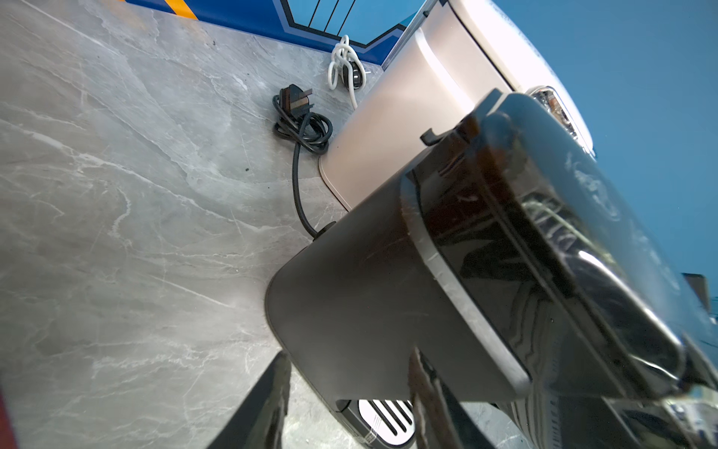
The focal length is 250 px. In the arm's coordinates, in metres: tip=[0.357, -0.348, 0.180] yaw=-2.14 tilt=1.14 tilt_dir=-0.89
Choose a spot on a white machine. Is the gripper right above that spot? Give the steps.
White machine: at (467, 53)
Where the gripper would land: (243, 380)
Error right in the image ≈ 0.079 m
Error up in the image ≈ 0.211 m
Image right, in the arm's axes = (cos(yaw), sin(yaw)) = (cos(-2.14), sin(-2.14)) = (-0.539, -0.842)
Image up, in the arm's axes = (-sin(yaw), cos(yaw)) = (0.842, -0.539)
Move = error right × image right + error up × image up = 0.079 × (-0.539, -0.842) + 0.211 × (0.842, -0.539) = (0.135, -0.180) m
Goal = tip + move = (0.357, -0.348) + (0.135, -0.180) = (0.492, -0.528) m
Length of the move = √(0.135² + (-0.180)²) = 0.225 m
Lined up (within 0.02 m)? 0.225 ≥ 0.02, so no
